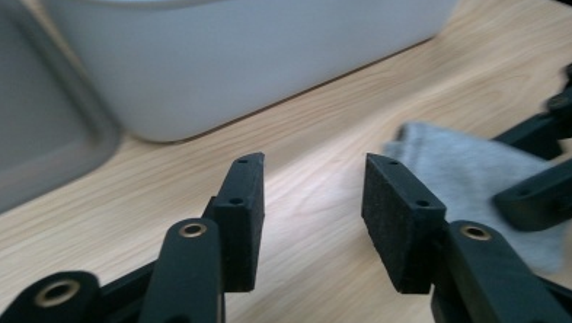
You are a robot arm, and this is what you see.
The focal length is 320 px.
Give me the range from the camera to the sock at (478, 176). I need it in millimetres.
~131 millimetres

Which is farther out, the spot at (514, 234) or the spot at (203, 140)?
The spot at (203, 140)

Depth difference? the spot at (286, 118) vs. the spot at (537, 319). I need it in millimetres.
~150 millimetres

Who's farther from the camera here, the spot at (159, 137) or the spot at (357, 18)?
The spot at (357, 18)

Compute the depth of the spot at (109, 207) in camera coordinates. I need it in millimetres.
~143 millimetres

